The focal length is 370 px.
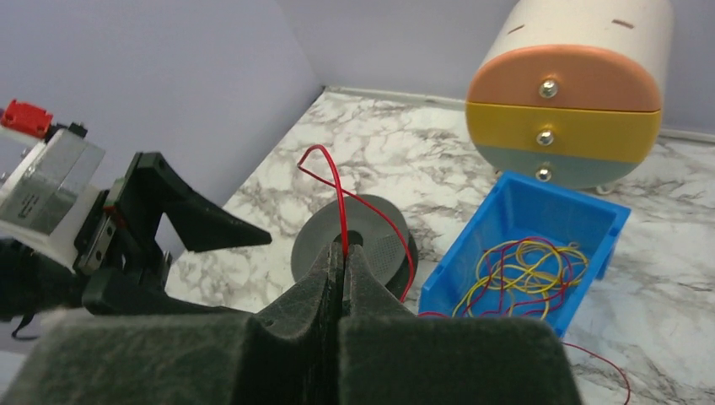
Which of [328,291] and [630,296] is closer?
[328,291]

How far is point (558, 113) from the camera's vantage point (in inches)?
17.70

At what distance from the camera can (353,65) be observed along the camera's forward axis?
89.1 cm

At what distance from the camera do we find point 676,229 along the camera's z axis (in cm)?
48.0

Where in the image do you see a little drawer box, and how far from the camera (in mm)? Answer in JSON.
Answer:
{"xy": [564, 92], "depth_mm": 426}

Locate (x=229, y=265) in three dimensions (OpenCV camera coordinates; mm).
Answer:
(-263, 122, 739)

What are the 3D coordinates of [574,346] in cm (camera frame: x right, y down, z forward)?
(26.4, 17.4, 44.4)

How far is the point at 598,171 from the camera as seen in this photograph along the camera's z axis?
1.606 feet

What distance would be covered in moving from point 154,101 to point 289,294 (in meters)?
0.784

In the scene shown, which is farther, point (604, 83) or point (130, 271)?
point (604, 83)

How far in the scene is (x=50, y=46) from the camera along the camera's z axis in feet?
1.933

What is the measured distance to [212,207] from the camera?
0.994 ft

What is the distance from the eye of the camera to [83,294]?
0.625ft

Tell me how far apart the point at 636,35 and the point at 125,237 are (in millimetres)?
525

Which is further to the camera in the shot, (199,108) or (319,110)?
(319,110)

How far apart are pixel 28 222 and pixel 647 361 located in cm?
57.2

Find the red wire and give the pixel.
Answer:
(339,194)

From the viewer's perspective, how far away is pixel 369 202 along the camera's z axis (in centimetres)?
61.1

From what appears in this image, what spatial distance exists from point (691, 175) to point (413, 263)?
1.368ft
